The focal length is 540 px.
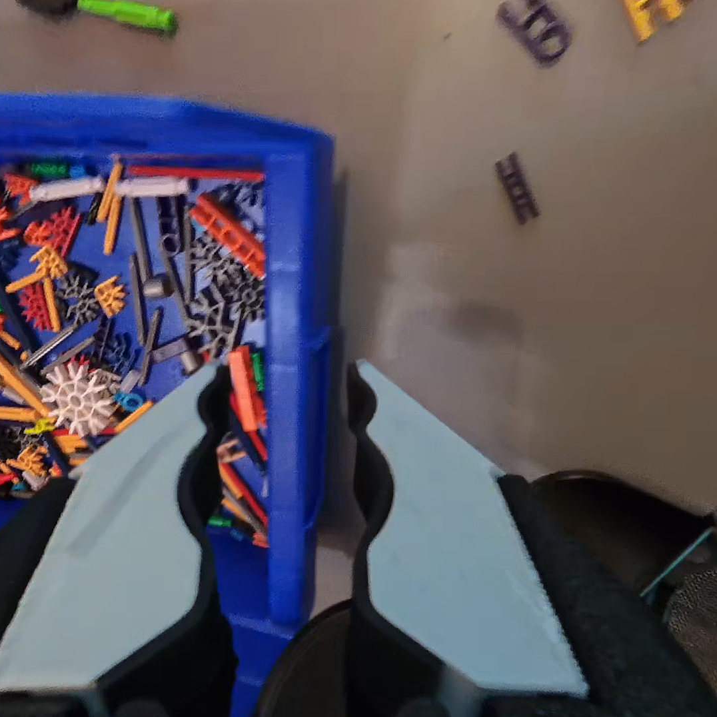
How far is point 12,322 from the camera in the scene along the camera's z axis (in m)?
0.250

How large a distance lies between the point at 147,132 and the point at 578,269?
0.494ft

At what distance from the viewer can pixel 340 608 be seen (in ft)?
0.640

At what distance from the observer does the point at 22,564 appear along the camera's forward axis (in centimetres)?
6.9

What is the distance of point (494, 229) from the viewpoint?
0.209 metres

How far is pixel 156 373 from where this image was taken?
9.94 inches

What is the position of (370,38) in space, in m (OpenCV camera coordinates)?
(0.002, -0.105, 0.196)

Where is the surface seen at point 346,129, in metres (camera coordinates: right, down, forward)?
(-0.006, -0.081, 0.206)

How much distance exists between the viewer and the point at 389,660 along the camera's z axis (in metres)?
0.067

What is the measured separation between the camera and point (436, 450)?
0.335 ft

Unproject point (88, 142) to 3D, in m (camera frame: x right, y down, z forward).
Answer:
(-0.081, -0.063, 0.160)

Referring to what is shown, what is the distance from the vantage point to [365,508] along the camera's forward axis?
0.354 feet

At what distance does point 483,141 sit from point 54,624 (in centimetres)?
19.3

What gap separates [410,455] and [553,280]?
5.27 inches

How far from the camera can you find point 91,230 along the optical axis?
233 mm
